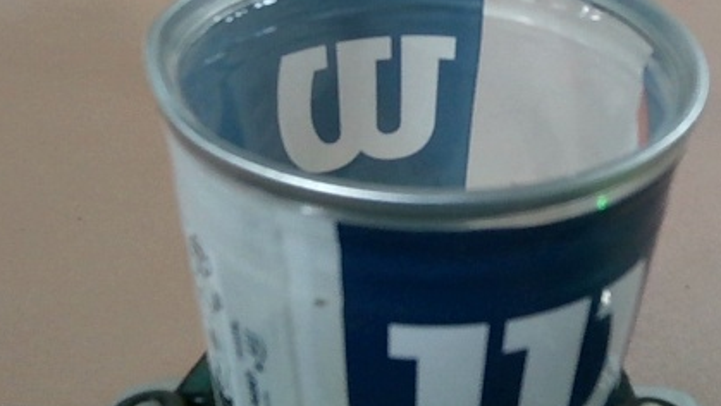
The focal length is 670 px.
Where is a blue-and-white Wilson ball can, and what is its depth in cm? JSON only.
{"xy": [427, 138], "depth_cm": 15.0}
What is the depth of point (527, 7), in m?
0.135
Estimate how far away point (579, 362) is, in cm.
9.3
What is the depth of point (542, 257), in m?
0.080
